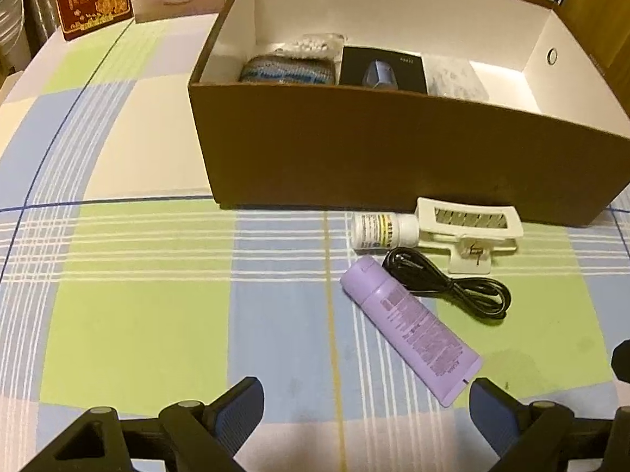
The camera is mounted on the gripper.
The width of the small bottle at (376, 231) is 26 millimeters.
From the box at (554, 145) to the small bottle at (376, 231) it is 143 millimeters.
The longest visible dimension of the small bottle at (376, 231) is 49 millimeters.
